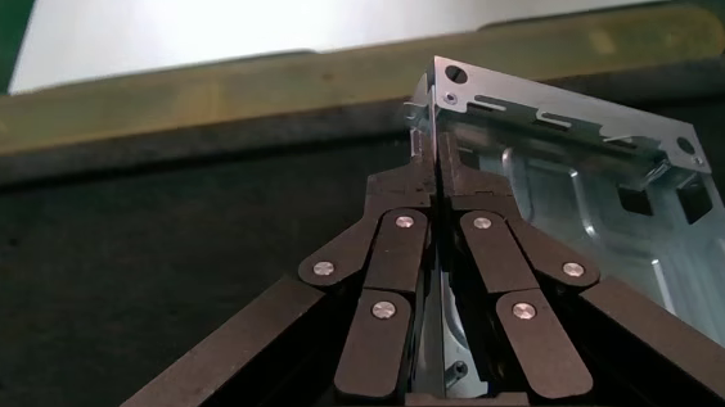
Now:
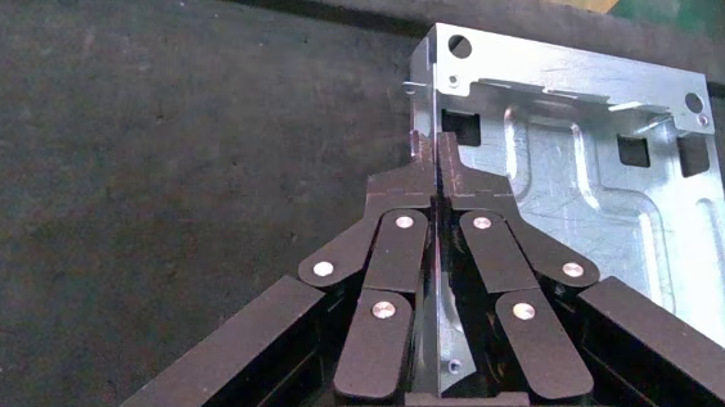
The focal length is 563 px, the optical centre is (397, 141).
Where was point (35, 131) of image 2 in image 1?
hidden
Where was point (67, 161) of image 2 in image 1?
hidden
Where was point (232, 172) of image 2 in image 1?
hidden
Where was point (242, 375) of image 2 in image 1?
on the gripper
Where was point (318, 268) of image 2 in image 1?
on the gripper
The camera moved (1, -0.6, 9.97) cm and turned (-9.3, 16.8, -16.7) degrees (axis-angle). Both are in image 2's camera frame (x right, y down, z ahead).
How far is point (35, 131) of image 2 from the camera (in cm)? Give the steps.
In image 1: hidden, so can't triangulate
Estimated depth ≈ 14.8 cm
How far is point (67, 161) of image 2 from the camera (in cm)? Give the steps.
In image 1: hidden, so can't triangulate
Estimated depth ≈ 14.8 cm
